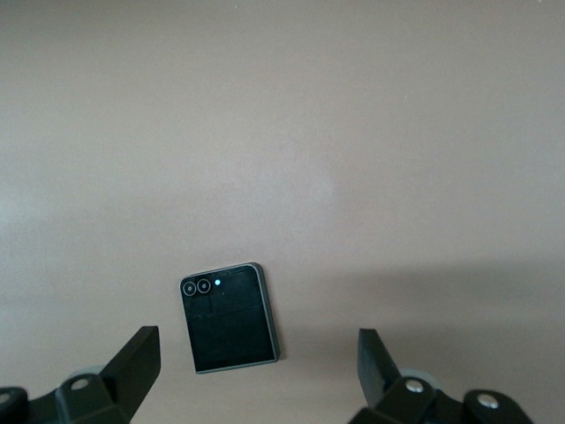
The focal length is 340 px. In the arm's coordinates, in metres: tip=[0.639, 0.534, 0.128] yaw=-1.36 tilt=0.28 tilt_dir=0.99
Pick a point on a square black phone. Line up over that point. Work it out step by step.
Square black phone: pixel (232, 335)
Spot straight below the gripper: (301, 295)
Offset right in the picture ≈ -0.059 m
Offset up in the picture ≈ -0.034 m
Picture right, in the arm's axes = (cos(yaw), sin(yaw)) = (cos(-1.36), sin(-1.36)) = (0.209, -0.978)
Picture up, in the arm's axes = (-sin(yaw), cos(yaw)) = (0.978, 0.209)
Move = offset right × picture right + offset up × picture up = -0.059 × (0.209, -0.978) + (-0.034) × (0.978, 0.209) = (-0.046, 0.051) m
Goal = tip + move = (0.639, 0.534) + (-0.046, 0.051) = (0.593, 0.585) m
Length of the move = √((-0.046)² + 0.051²) = 0.069 m
Already lined up (within 0.02 m)? 0.069 ≥ 0.02, so no
